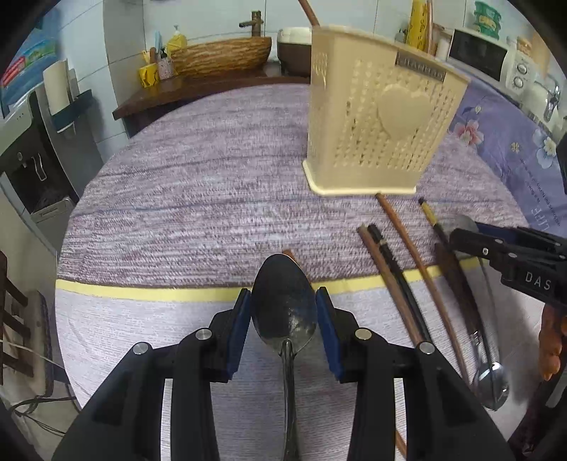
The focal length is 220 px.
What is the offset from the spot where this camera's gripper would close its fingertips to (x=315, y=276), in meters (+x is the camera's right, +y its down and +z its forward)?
(0.024, -0.006, 0.028)

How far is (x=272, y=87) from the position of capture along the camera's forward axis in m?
0.444

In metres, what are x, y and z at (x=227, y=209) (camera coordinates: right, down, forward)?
(-0.052, -0.026, 0.195)

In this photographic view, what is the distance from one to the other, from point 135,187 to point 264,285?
21.4cm

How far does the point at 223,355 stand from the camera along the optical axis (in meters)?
0.068

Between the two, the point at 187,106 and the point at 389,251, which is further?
the point at 187,106

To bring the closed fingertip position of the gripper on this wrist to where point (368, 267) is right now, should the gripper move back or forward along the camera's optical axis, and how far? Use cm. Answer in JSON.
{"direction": "forward", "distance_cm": 3.4}

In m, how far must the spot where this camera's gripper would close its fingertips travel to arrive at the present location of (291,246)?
0.052

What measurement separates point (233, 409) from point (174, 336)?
64mm

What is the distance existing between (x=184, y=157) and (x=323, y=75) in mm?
199

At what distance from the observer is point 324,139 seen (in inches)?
6.50

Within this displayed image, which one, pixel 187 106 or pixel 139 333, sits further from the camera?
pixel 187 106

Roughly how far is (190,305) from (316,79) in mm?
204

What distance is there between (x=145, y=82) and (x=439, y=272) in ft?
3.711

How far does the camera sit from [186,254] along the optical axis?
0.165 m

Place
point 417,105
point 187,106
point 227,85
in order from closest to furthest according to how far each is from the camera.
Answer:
point 417,105, point 187,106, point 227,85

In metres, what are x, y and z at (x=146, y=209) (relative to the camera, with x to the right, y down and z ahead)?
(-0.143, -0.029, 0.192)

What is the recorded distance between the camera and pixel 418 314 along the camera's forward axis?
0.137m

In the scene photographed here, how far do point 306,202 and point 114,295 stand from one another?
19.4 centimetres

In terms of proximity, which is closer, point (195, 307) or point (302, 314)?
point (302, 314)

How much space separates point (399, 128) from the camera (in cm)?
15.1

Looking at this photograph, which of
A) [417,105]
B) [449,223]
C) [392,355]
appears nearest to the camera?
[392,355]

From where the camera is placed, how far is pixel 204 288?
149mm

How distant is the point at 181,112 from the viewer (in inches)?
13.74

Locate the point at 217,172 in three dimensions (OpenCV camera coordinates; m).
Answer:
(-0.073, -0.072, 0.226)

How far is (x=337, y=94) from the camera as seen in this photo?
127 mm

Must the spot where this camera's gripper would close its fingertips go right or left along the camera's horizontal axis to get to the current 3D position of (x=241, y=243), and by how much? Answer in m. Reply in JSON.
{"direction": "left", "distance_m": 0.034}
